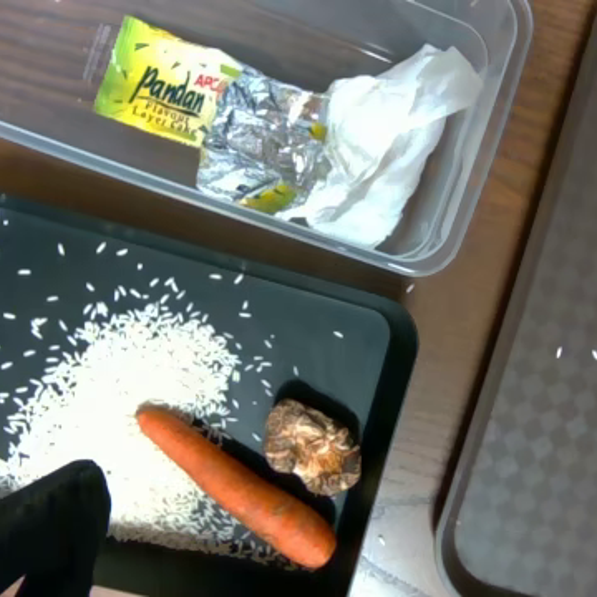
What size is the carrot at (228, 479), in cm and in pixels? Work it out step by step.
True span ~ 13.7 cm
Edge pixels: (138, 412), (330, 556)
Span in pixels = sqrt((330 - 138)**2 + (556 - 412)**2) = 240 px
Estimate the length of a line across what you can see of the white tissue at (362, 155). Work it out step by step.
True span ~ 11.4 cm
Edge pixels: (317, 228), (432, 46)
Span in pixels = sqrt((432 - 317)**2 + (228 - 46)**2) = 215 px
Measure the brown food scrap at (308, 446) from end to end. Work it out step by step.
True span ~ 6.2 cm
Edge pixels: (267, 421), (358, 478)
Span in pixels = sqrt((358 - 267)**2 + (478 - 421)**2) = 107 px
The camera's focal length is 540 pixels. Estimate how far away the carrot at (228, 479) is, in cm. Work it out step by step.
Distance = focal length * true span / span in pixels = 540 * 13.7 / 240 = 30.8 cm
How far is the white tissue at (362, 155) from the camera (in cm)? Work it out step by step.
Distance = focal length * true span / span in pixels = 540 * 11.4 / 215 = 28.6 cm
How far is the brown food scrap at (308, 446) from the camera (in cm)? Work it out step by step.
Distance = focal length * true span / span in pixels = 540 * 6.2 / 107 = 31.3 cm
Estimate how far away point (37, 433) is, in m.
0.313
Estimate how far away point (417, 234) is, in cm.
32.5
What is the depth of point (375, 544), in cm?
33.3
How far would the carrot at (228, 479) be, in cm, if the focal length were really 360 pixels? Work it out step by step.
Distance = focal length * true span / span in pixels = 360 * 13.7 / 240 = 20.6 cm
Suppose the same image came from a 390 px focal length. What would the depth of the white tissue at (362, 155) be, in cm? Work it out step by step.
Distance = focal length * true span / span in pixels = 390 * 11.4 / 215 = 20.7 cm
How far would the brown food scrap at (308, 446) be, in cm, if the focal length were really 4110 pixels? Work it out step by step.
Distance = focal length * true span / span in pixels = 4110 * 6.2 / 107 = 238.1 cm
